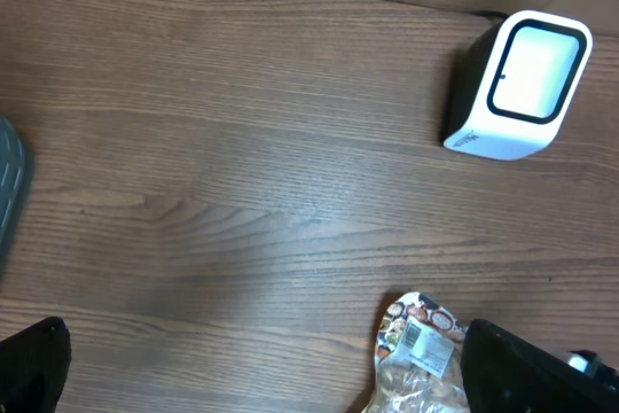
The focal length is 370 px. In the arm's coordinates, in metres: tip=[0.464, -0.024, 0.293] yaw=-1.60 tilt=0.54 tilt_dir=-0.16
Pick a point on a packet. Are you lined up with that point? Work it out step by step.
Packet: at (417, 348)
Spot straight below the gripper: (237, 262)
Error right in the image ~ 0.184 m
Error up in the image ~ -0.084 m
Image right, in the arm's axes = (cos(yaw), sin(yaw)) = (cos(-1.60), sin(-1.60)) = (-0.029, -1.000)
Image up, in the arm's axes = (-sin(yaw), cos(yaw)) = (1.000, -0.029)
Move = error right * image right + error up * image up = 0.184 * (-0.029, -1.000) + (-0.084) * (1.000, -0.029) = (-0.089, -0.182) m
New position = tip + move = (0.464, -0.024) + (-0.089, -0.182) = (0.375, -0.206) m
Length of the move = sqrt((-0.089)**2 + (-0.182)**2) = 0.203 m
Lined up (within 0.02 m)? 0.203 >= 0.02, so no
